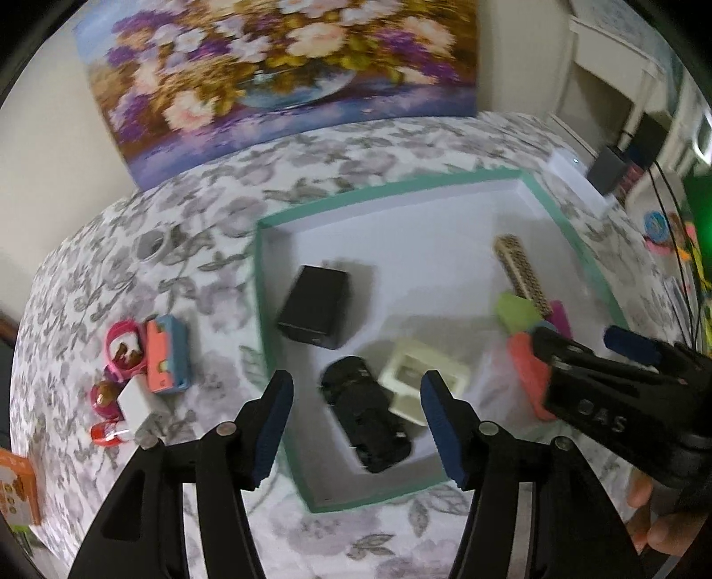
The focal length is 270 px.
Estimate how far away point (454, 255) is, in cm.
22.4
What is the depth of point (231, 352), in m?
0.21
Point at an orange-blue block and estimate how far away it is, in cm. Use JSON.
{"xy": [167, 354], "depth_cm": 18.8}
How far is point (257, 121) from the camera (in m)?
0.31
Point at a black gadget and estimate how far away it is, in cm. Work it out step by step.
Position in the image: (367, 419)
Opposite edges: (340, 427), (390, 398)
Apparent size = √((390 − 340)² + (427 − 398)²) = 58 px
Physical size ≈ 3.4 cm
Distance from the camera = focal length × physical size / apparent size = 270 × 3.4 / 58 = 15.8 cm
